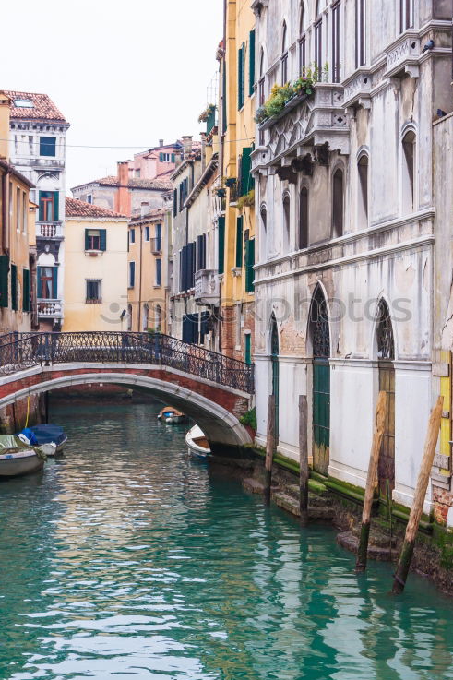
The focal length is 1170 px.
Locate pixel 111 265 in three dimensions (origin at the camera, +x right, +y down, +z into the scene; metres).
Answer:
(-5.11, -3.32, 52.14)

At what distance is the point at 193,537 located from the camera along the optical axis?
17248 millimetres

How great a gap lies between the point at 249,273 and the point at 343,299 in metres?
8.78

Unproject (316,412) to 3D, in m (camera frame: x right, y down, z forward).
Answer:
(1.44, 1.16, 18.64)

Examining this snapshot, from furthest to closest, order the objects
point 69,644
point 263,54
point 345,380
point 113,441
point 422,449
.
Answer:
point 113,441 > point 263,54 > point 345,380 > point 422,449 > point 69,644

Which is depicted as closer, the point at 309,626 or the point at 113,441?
the point at 309,626

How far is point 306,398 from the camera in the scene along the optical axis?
736 inches

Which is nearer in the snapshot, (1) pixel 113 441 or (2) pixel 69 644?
(2) pixel 69 644

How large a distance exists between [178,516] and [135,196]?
40074mm

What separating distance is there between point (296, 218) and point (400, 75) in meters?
5.99

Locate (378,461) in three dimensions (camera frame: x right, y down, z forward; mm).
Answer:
(1910, 1527, 14725)

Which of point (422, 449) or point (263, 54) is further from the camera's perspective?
point (263, 54)

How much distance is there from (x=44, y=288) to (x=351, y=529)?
34342 millimetres

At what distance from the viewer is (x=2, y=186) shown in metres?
29.8

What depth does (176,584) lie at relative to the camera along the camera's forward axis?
1394 centimetres

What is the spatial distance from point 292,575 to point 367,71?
6.63 meters

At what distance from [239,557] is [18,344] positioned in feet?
31.7

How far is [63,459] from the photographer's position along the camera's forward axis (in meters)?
28.1

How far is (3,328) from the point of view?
2971 centimetres

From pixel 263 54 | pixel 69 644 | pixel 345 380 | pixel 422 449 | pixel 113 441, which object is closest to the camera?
pixel 69 644

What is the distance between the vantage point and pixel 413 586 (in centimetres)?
1272

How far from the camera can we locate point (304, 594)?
13.1 m

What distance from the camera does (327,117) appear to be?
16.9 m
